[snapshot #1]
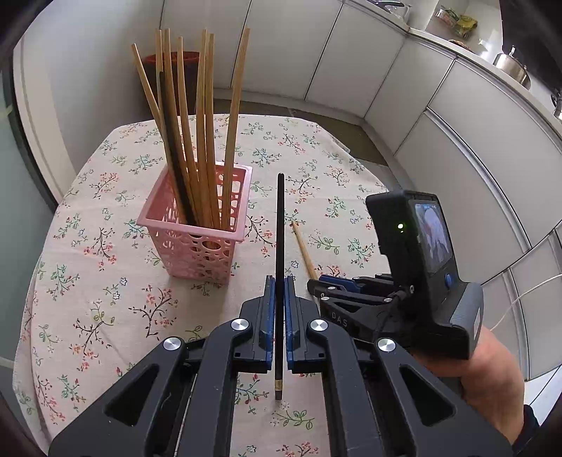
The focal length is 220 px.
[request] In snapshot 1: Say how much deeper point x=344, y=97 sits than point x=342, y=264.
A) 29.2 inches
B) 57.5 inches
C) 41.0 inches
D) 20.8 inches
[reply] A) 29.2 inches
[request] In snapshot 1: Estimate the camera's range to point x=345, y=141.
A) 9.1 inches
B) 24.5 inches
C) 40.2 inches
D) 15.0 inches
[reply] C) 40.2 inches
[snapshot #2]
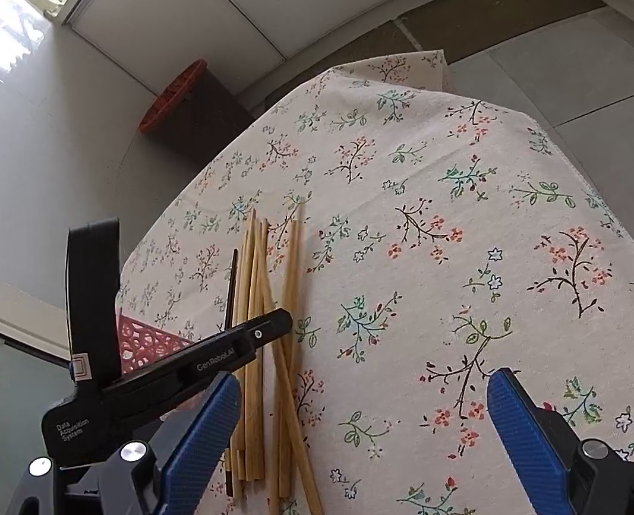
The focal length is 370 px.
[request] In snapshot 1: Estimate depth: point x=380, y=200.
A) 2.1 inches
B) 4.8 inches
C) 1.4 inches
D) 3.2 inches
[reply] B) 4.8 inches
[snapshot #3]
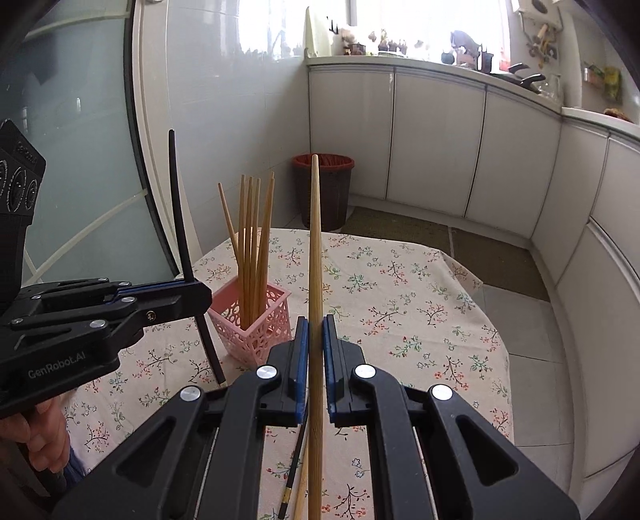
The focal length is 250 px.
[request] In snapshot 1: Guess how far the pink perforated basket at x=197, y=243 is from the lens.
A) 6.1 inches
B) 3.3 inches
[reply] A) 6.1 inches
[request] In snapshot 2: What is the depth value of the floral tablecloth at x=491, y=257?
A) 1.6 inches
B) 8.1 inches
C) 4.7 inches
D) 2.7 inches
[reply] B) 8.1 inches
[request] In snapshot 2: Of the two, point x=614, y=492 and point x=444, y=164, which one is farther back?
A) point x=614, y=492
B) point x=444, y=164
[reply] B) point x=444, y=164
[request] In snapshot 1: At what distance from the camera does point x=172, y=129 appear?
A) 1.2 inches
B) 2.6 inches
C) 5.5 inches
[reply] C) 5.5 inches
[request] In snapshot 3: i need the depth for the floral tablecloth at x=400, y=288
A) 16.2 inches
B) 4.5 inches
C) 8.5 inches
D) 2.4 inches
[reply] A) 16.2 inches
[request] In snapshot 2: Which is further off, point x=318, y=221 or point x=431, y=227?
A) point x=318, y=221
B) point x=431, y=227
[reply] A) point x=318, y=221
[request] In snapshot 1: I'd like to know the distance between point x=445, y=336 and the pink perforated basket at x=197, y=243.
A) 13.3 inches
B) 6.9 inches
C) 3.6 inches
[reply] B) 6.9 inches
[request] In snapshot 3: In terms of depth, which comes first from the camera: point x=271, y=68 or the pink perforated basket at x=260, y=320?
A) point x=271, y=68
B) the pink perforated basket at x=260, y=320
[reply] B) the pink perforated basket at x=260, y=320
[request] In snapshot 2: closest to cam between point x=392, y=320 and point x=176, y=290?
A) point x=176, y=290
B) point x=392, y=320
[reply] B) point x=392, y=320
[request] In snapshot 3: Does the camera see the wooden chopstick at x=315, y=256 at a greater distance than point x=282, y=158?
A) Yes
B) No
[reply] B) No
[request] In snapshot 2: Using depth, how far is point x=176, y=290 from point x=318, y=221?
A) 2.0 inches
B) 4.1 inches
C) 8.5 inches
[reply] C) 8.5 inches
